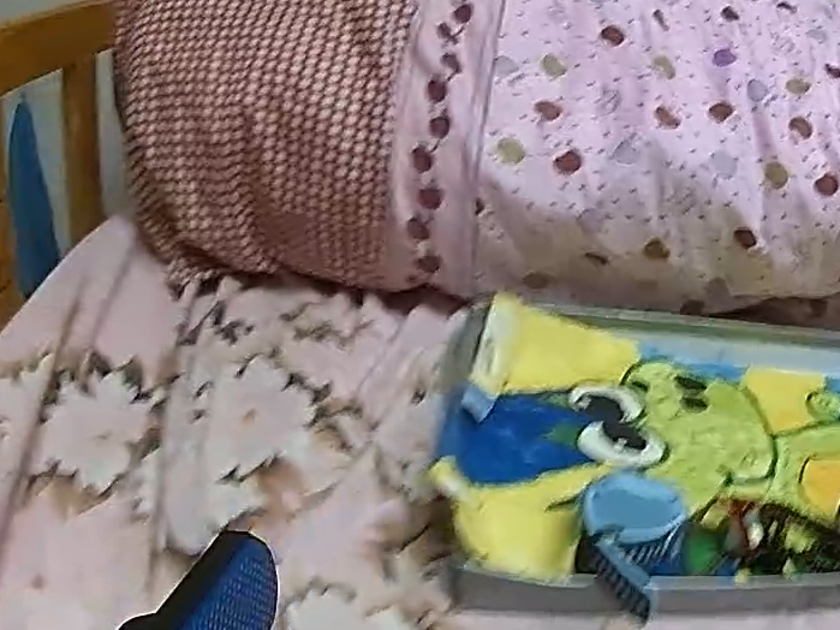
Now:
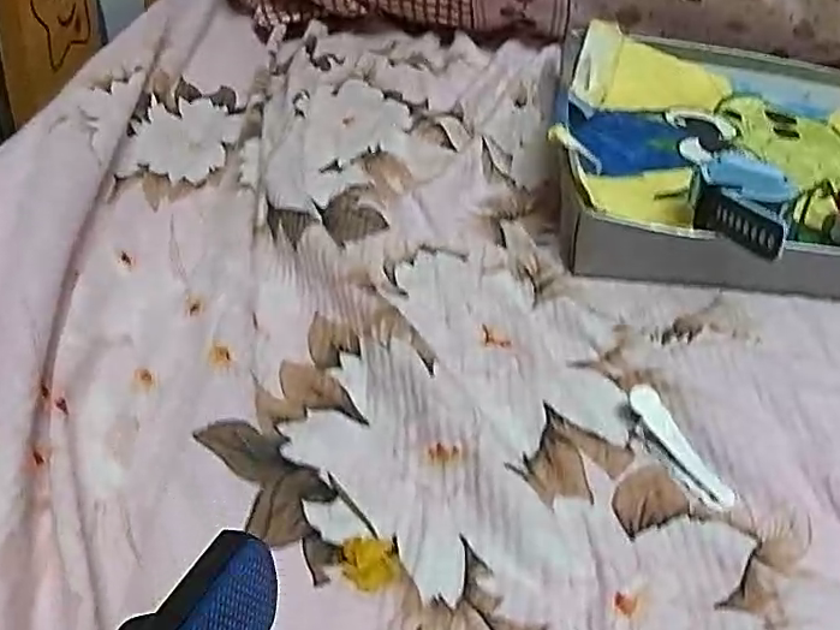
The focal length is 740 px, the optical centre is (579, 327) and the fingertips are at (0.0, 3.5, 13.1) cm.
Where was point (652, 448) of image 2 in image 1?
out of view
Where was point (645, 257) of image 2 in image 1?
[527, 599]
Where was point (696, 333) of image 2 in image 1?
out of view
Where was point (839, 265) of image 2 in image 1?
[725, 595]
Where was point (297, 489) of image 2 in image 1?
out of view
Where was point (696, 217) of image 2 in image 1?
[577, 557]
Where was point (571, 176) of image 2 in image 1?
[452, 521]
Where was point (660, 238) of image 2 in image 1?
[537, 588]
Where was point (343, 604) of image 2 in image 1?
out of view
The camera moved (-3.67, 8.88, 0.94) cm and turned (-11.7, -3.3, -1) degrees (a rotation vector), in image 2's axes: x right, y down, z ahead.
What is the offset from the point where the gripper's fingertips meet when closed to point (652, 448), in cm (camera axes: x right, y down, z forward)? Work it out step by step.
Same point in image 1: out of view, so can't triangulate
Estimated depth: about 26.5 cm
Right of the camera = (x - centre x) * depth / focal length = (652 - 579) * 26.5 / 740 = 2.6 cm
Down from the camera = (y - centre y) * depth / focal length = (448 - 327) * 26.5 / 740 = 4.3 cm
Offset = (right, down, depth) - fingertips = (2.6, 4.3, 26.5) - (0.0, 3.5, 13.1) = (2.6, 0.8, 13.4) cm
Between the fingers? no
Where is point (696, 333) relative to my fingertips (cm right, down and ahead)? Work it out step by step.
Same point in image 1: out of view, so can't triangulate
Estimated depth: about 31.6 cm
Right of the camera = (x - centre x) * depth / focal length = (696 - 579) * 31.6 / 740 = 5.0 cm
Down from the camera = (y - centre y) * depth / focal length = (333 - 327) * 31.6 / 740 = 0.3 cm
Offset = (right, down, depth) - fingertips = (5.0, 0.3, 31.6) - (0.0, 3.5, 13.1) = (5.0, -3.2, 18.5) cm
Between the fingers? no
